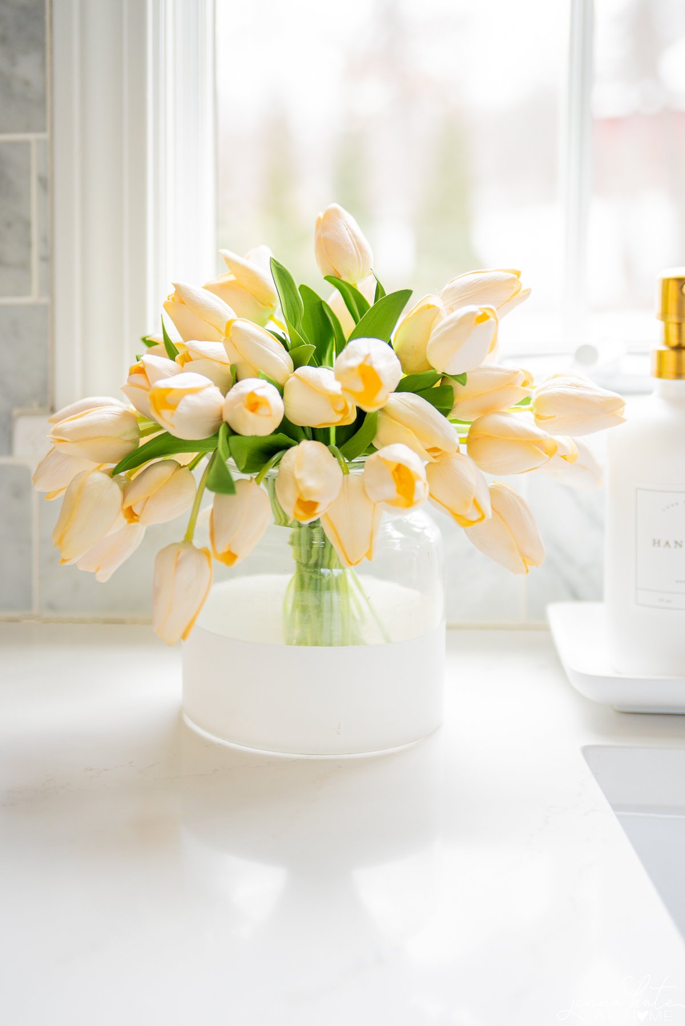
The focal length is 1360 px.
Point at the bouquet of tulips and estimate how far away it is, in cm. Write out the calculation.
Position in the image: (313, 430)
Edge pixels: (34, 479), (613, 393)
Span in pixels = √((613 − 34)² + (479 − 393)²) = 585 px
Actual span ≈ 32.1 cm
Distance = focal length × actual span ÷ span in pixels = 1360 × 32.1 ÷ 585 = 74.6 cm
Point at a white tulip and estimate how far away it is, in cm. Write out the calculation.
Position in the image: (352, 522)
Edge pixels: (352, 474), (352, 565)
Span in pixels = 565 − 474 = 91 px
Actual span ≈ 4.8 cm
Distance = focal length × actual span ÷ span in pixels = 1360 × 4.8 ÷ 91 = 71.7 cm
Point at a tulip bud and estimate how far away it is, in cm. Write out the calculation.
Position in the image: (575, 406)
Edge pixels: (531, 401), (623, 411)
Span in pixels = √((623 − 531)² + (411 − 401)²) = 93 px
Actual span ≈ 5.3 cm
Distance = focal length × actual span ÷ span in pixels = 1360 × 5.3 ÷ 93 = 77.5 cm
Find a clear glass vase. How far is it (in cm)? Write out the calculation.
Position in the image: (322, 641)
Edge pixels: (184, 703), (443, 588)
Span in pixels = √((443 − 184)² + (703 − 588)²) = 283 px
Actual span ≈ 17.0 cm
Distance = focal length × actual span ÷ span in pixels = 1360 × 17.0 ÷ 283 = 81.7 cm
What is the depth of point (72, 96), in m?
1.038
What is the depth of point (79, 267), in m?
1.057
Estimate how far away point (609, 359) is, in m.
1.057
